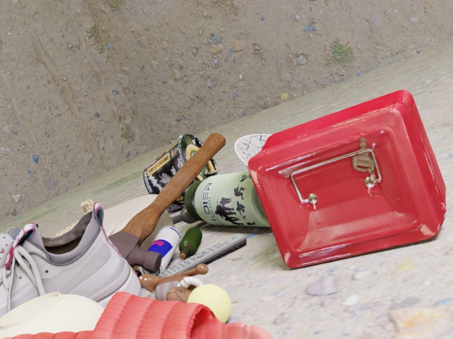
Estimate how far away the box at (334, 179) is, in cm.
61.7
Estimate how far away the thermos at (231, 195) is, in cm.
90.2
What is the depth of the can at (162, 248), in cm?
84.6
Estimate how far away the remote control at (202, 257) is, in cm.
78.9
